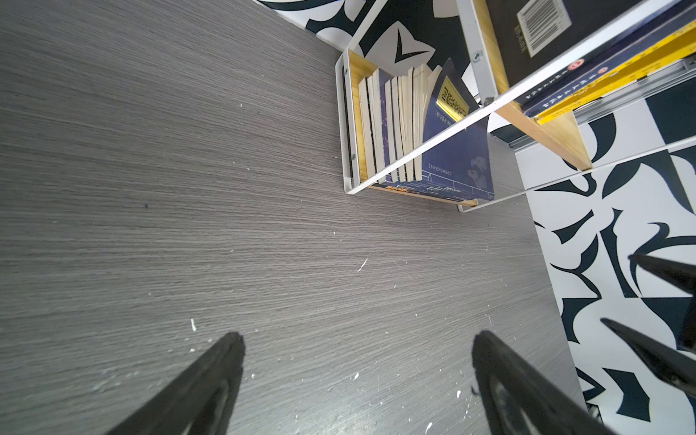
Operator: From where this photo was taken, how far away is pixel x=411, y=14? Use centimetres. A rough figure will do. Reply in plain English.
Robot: From the viewpoint of this photo, pixel x=411, y=14 is 41 centimetres away.
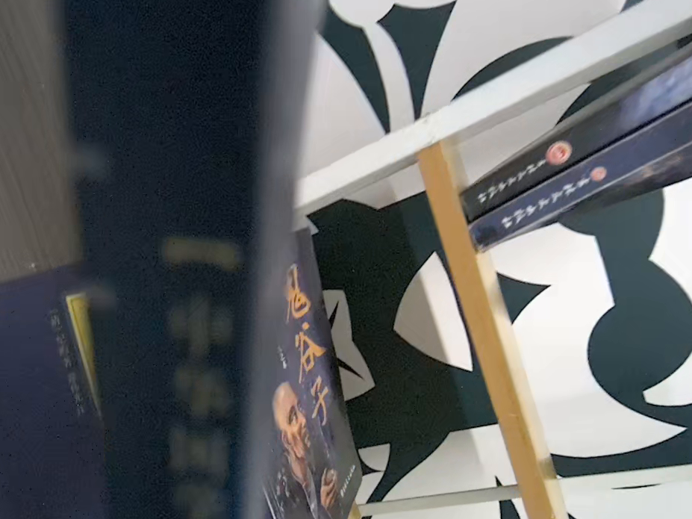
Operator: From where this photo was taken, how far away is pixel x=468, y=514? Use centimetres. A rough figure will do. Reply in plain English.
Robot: From the viewpoint of this photo, pixel x=468, y=514 is 57 centimetres away.
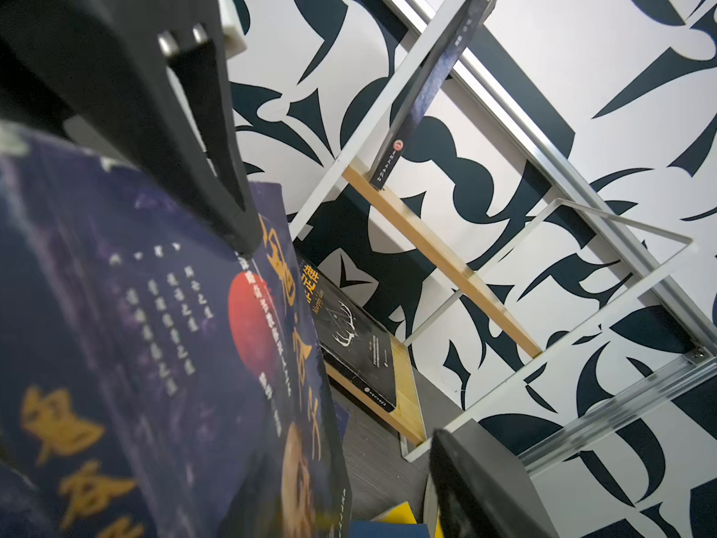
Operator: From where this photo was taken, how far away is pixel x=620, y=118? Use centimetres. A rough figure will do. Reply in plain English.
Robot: From the viewpoint of this photo, pixel x=620, y=118 is 53 centimetres away.
